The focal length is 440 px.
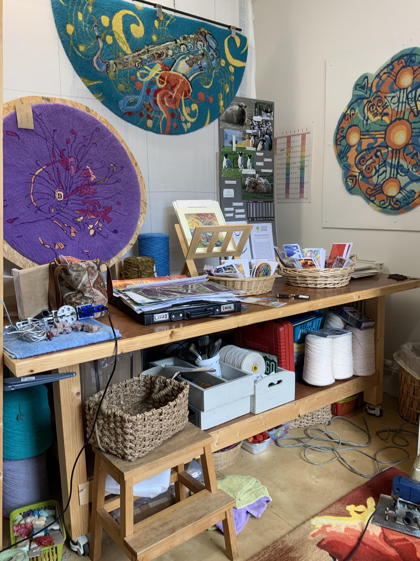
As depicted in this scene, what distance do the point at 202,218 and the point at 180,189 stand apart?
36 cm

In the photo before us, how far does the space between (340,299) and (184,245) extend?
78 cm

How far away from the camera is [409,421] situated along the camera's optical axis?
7.63 feet

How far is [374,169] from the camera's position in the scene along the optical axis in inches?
104

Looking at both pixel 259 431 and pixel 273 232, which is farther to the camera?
pixel 273 232

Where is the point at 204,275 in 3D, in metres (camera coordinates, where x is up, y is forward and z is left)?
(0.02, 1.96, 0.03)

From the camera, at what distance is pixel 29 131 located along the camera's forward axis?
180cm

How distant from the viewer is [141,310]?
1.50 metres

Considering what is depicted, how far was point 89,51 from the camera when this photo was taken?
211 cm

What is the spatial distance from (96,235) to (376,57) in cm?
195

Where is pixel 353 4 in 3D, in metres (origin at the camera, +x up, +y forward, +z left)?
(1.69, 2.68, -0.88)

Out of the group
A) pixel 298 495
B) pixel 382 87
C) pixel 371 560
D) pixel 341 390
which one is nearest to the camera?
pixel 371 560

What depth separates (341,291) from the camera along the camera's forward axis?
2.02m

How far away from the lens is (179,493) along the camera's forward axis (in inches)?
64.0

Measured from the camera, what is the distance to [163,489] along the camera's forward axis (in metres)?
1.43

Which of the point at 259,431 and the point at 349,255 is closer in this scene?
the point at 259,431

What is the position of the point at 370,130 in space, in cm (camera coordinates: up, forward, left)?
(91, 264, -97)

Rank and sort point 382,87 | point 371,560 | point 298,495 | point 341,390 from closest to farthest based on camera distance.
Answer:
point 371,560
point 298,495
point 341,390
point 382,87

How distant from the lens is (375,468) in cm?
192

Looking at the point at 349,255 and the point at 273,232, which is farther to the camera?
the point at 273,232

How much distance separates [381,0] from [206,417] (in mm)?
2525

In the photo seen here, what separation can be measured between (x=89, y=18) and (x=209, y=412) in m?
1.90

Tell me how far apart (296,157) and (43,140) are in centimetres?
189
